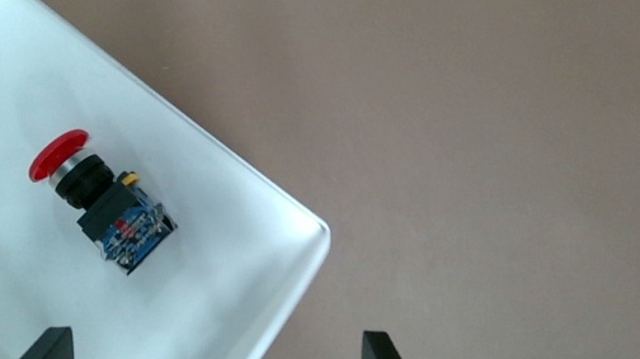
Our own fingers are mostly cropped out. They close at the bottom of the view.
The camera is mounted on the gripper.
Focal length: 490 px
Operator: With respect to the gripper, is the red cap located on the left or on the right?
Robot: The red cap? left.
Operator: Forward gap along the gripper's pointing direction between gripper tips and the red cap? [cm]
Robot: About 10.5 cm, forward only.
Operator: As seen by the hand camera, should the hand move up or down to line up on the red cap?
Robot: I'd say up.
